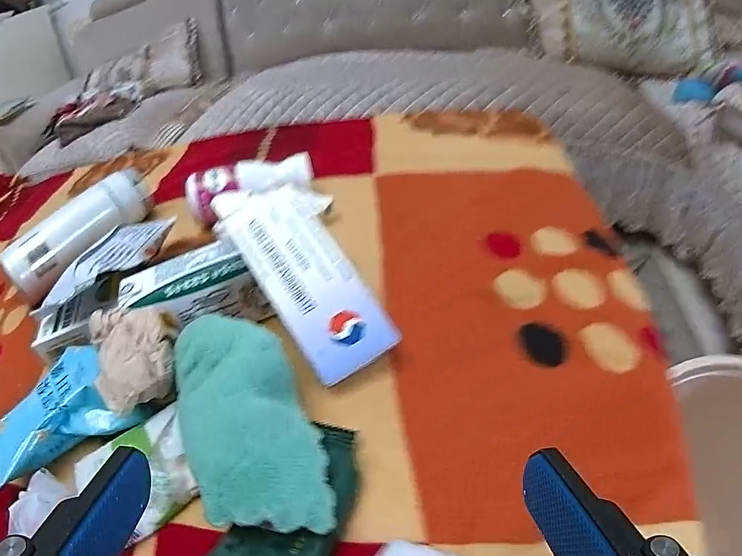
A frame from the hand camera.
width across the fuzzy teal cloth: 54mm
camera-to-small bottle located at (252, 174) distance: 362mm
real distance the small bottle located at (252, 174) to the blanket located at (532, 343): 263mm
